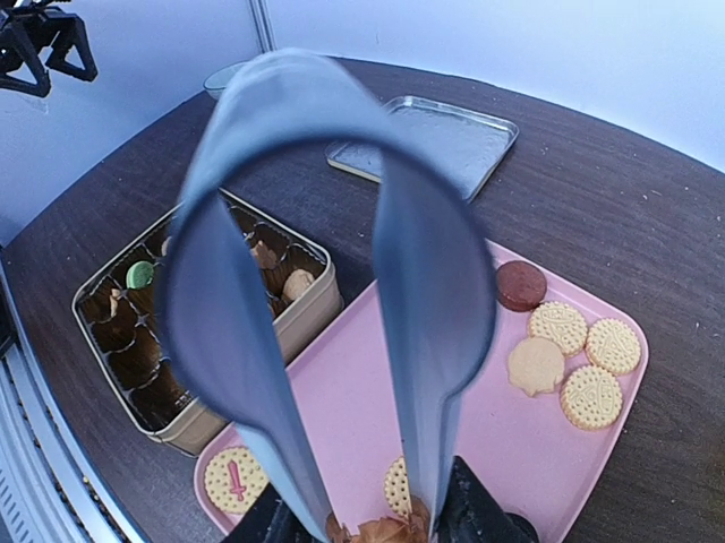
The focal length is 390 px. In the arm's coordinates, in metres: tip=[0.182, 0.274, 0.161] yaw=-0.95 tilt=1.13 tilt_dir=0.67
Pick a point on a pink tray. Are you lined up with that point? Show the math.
Pink tray: pixel (537, 463)
Going straight down, the gripper lands at: (401, 512)
Offset right in the image ≈ 0.091 m
Offset up in the image ≈ 0.022 m
Image right, in the arm's axes = (cos(yaw), sin(yaw)) = (cos(-0.95), sin(-0.95)) = (0.582, -0.813)
Image up, in the arm's axes = (-sin(yaw), cos(yaw)) = (0.813, 0.582)
Move = offset right × image right + offset up × image up = 0.091 × (0.582, -0.813) + 0.022 × (0.813, 0.582) = (0.071, -0.061) m
Goal = tip + move = (0.182, 0.274) + (0.071, -0.061) = (0.253, 0.213) m
Length of the move = √(0.071² + (-0.061)²) = 0.094 m
Lined up (within 0.02 m)? 0.094 ≥ 0.02, so no
